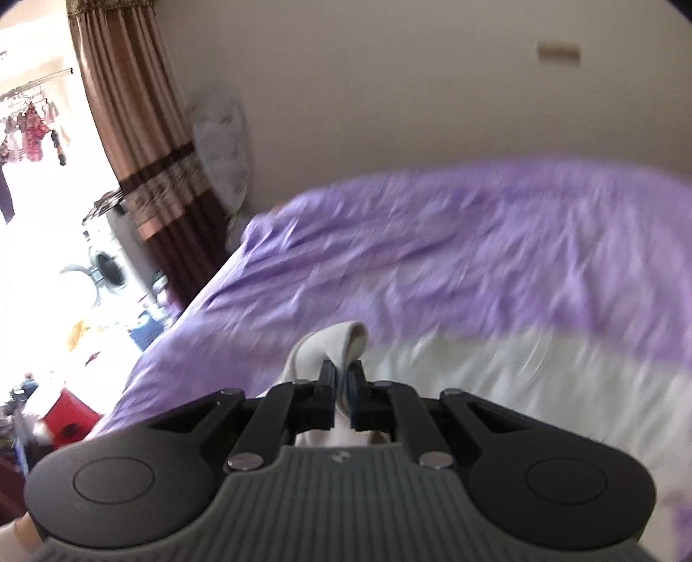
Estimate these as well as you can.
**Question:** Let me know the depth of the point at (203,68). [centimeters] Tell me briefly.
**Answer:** In camera coordinates, the point at (203,68) has a depth of 151.1 cm.

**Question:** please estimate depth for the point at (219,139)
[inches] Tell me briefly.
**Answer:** From where the picture was taken, the point at (219,139) is about 65.8 in away.

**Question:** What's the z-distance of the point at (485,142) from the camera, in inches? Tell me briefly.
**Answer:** Measured from the camera, the point at (485,142) is 54.8 in away.

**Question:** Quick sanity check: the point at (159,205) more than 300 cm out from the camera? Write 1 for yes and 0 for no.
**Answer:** 0

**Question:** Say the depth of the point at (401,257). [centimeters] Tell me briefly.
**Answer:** The camera is separated from the point at (401,257) by 64.2 cm.

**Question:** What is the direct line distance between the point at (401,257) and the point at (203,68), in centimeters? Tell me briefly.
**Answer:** The Euclidean distance from the point at (401,257) to the point at (203,68) measures 185.0 cm.

